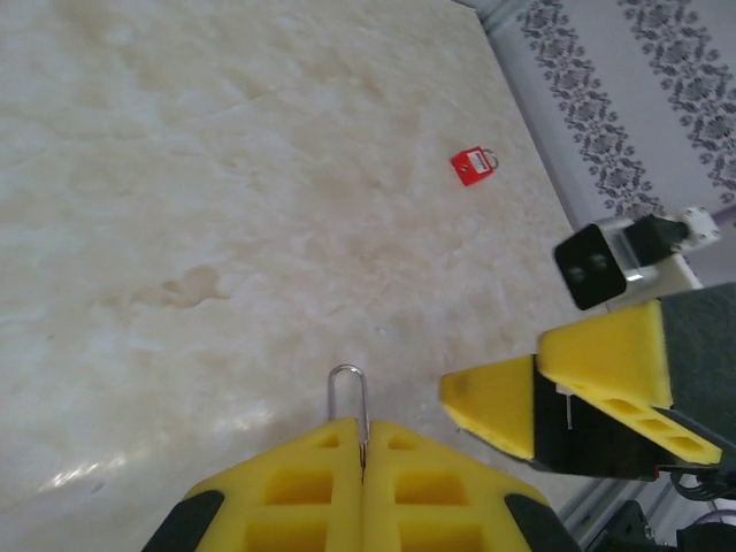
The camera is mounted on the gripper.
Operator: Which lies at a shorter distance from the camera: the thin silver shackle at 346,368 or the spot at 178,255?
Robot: the spot at 178,255
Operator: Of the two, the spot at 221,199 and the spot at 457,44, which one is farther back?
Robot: the spot at 457,44
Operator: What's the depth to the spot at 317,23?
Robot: about 48.9 centimetres
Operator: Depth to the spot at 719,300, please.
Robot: about 14.8 centimetres
